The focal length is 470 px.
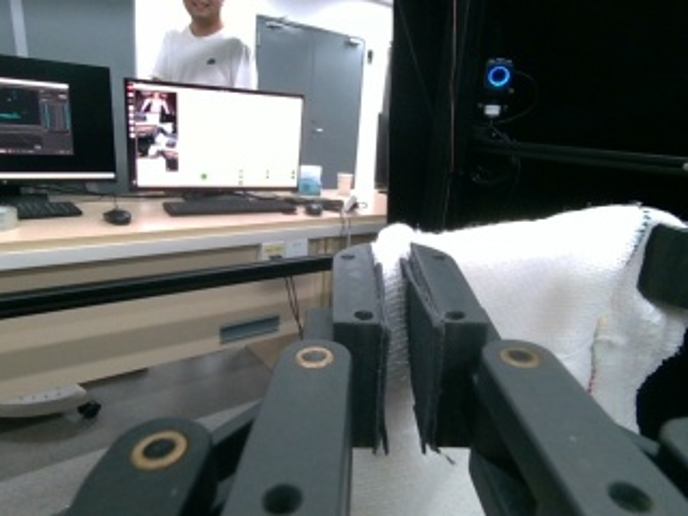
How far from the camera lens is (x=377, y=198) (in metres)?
2.01

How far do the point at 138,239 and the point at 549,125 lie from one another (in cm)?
114.4

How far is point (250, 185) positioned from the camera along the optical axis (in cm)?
176.0

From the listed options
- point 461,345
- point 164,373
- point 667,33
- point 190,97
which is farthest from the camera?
point 164,373

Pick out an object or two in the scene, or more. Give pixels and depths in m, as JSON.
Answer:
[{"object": "cloth", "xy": [542, 284], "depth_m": 0.136}]

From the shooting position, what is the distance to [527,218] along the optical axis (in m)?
1.36

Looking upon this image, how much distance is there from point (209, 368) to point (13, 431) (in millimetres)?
710

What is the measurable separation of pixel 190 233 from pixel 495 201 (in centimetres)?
91.0

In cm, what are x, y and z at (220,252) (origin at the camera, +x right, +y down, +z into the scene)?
(-36.5, -1.6, 137.8)

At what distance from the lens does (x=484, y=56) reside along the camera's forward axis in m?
1.33

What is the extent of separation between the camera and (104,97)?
1.46 metres

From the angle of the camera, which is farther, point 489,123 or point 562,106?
point 489,123

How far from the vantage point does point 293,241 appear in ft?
4.98

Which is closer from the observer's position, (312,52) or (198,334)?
(198,334)

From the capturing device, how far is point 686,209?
3.343 ft

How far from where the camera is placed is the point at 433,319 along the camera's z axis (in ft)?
0.26

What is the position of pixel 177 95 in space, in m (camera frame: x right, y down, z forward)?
(-0.551, -0.537, 1.537)

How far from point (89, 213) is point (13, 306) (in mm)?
613
